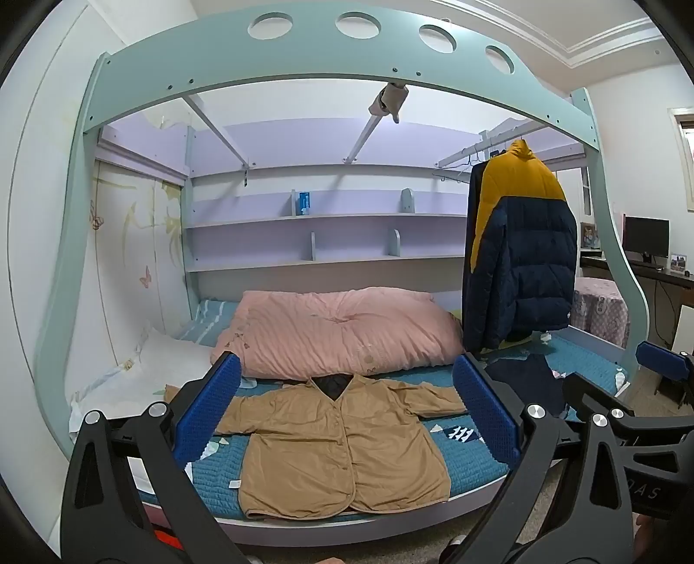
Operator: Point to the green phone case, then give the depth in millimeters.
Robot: I can't see the green phone case here.
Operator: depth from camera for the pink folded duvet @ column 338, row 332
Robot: Maybe 937 mm.
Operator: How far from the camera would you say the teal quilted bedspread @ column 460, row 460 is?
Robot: Estimated at 489 mm.
